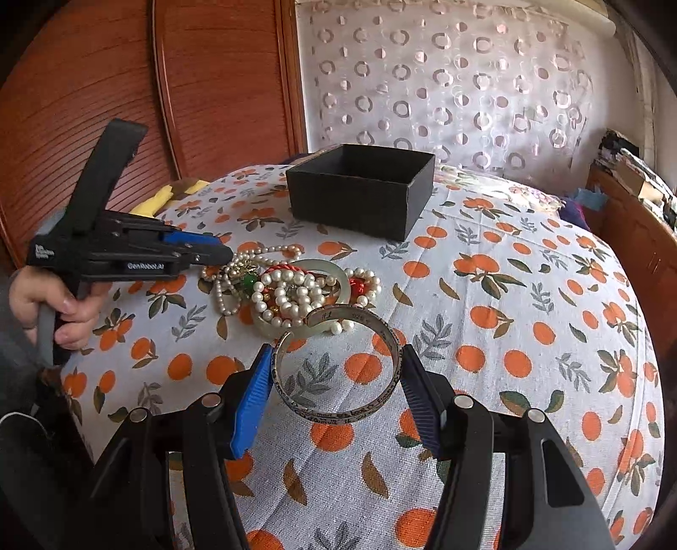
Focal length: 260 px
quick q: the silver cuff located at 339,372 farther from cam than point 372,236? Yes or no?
no
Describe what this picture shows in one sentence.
A gripper holds a silver-coloured bangle above a table with an orange-patterned cloth, where a pile of beaded jewelry and an open black box sit near another hand-held gripper.
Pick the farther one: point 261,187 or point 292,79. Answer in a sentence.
Point 292,79 is more distant.
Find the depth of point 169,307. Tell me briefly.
Maybe 19.0cm.
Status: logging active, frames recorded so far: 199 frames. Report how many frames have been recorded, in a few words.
199 frames
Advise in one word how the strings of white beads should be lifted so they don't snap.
Gently
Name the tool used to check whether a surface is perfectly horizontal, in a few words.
A spirit level
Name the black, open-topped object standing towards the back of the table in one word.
Box
